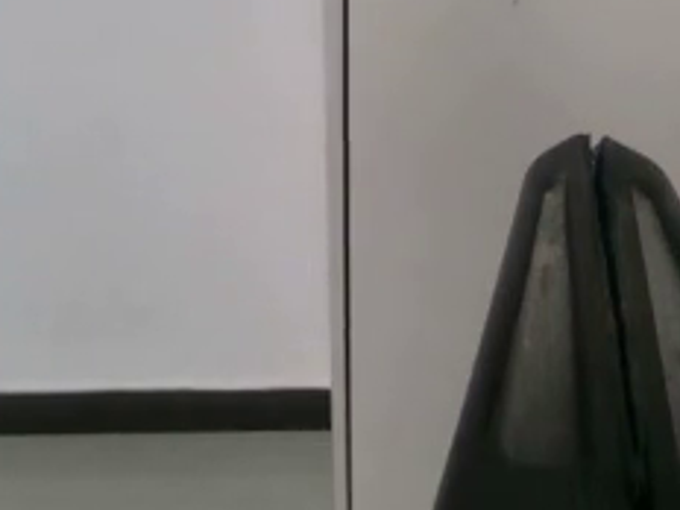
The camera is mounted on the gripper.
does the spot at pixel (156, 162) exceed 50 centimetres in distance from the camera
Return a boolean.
true
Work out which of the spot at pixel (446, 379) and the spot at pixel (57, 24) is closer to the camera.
the spot at pixel (446, 379)
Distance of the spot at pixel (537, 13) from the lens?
about 48.2 centimetres
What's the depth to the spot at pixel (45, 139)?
about 92.5 centimetres
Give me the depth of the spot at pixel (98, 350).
about 111.8 centimetres
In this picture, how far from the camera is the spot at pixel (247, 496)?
about 113.9 centimetres
